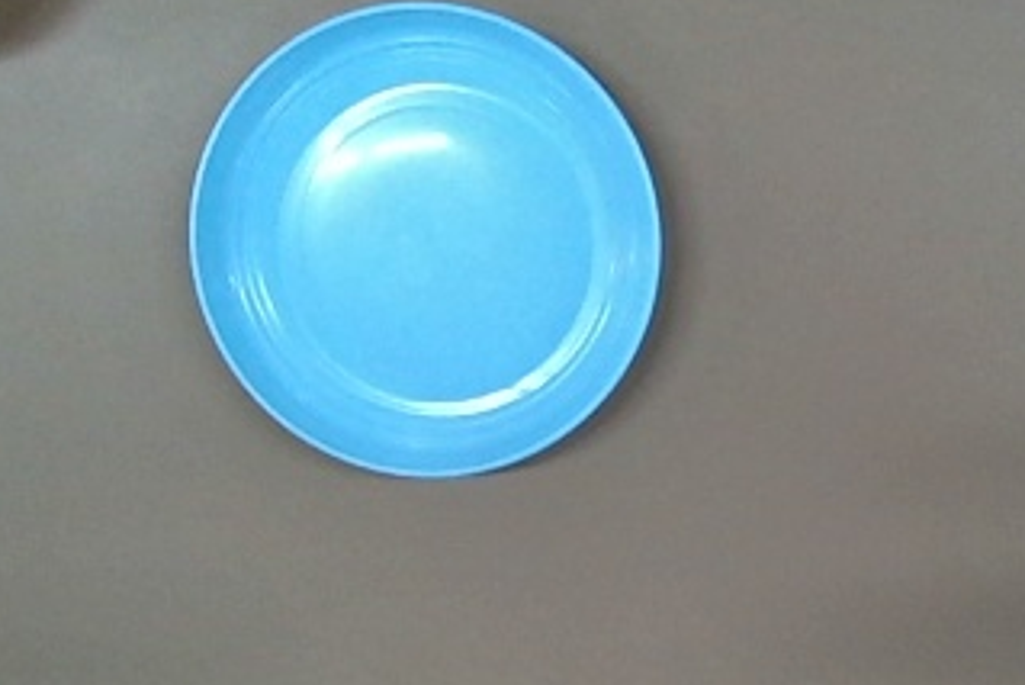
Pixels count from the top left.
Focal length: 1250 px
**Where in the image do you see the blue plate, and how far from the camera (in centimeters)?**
(428,236), 54.1 cm

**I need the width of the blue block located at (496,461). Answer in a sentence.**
No blue block in view, so I can't say.

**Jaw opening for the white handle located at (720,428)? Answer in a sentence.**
I can't spot any white handle.

